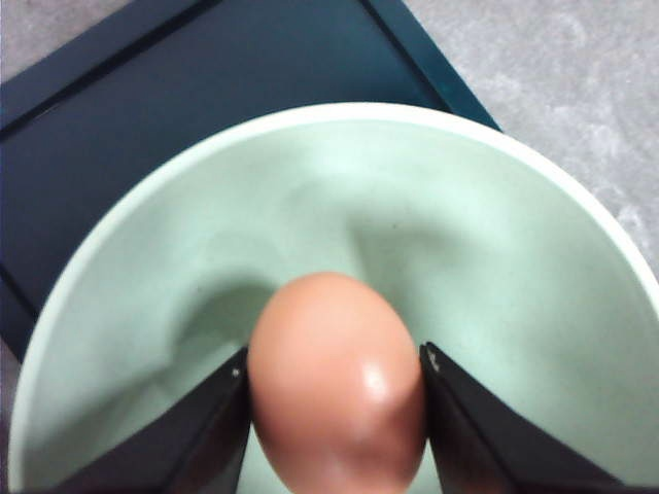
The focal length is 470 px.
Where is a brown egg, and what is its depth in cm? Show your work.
Position in the image: (335, 367)
Endpoints: (250, 386), (421, 381)
Apparent size = √((421 − 250)² + (386 − 381)²) = 171 px
Actual size ≈ 3.8 cm
Distance = focal length × actual size / apparent size = 470 × 3.8 / 171 = 10.4 cm
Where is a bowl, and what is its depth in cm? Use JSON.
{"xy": [505, 267], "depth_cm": 13.1}
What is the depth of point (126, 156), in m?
0.15
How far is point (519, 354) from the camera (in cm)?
13.5
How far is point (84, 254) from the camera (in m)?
0.09
